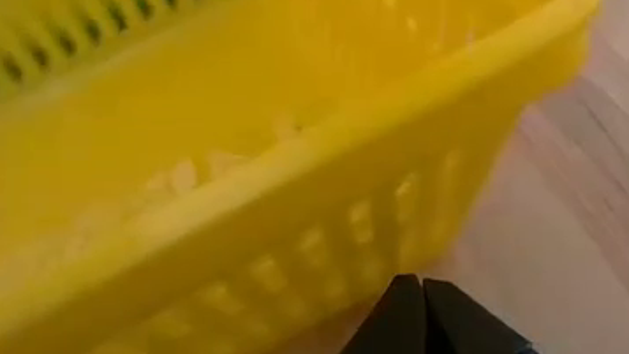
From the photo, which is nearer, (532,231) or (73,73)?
(532,231)

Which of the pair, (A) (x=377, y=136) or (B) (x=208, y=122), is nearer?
(A) (x=377, y=136)

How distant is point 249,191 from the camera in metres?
0.073

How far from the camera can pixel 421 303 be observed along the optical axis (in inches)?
3.48

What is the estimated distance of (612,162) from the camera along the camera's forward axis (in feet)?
0.402

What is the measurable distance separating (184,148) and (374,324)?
10.4 cm

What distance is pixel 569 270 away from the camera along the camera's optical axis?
0.366 feet

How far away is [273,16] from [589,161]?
0.361 ft

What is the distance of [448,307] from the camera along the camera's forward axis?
0.285ft

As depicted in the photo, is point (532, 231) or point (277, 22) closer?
point (532, 231)

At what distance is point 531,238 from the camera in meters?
0.117

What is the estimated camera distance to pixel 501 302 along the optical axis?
0.111m

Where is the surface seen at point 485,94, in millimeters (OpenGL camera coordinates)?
(24, 12, -79)

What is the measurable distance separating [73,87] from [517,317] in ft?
0.490

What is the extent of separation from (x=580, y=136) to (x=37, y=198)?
14.9cm

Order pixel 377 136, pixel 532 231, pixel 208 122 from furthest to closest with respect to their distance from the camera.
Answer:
pixel 208 122 → pixel 532 231 → pixel 377 136

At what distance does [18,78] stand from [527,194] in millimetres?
157

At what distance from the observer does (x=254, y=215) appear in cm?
7.5

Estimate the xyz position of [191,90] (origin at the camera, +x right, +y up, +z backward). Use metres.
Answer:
(-0.037, 0.026, -0.179)

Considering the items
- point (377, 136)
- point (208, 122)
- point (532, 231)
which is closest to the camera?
point (377, 136)

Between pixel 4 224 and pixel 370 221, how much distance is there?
120 mm

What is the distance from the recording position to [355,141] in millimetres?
75

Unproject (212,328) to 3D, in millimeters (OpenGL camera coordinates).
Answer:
(-19, -28, -108)
